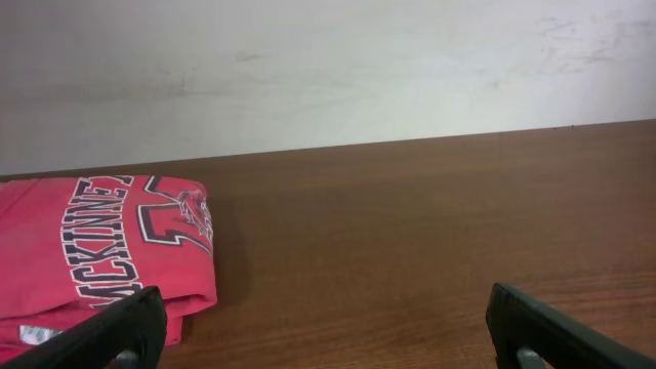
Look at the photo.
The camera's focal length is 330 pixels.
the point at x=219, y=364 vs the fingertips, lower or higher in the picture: lower
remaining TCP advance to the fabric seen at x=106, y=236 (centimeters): 16
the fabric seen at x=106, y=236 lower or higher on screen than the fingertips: higher
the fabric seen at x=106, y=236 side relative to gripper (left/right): left
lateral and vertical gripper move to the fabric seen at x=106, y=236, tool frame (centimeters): left: 19; down: 9
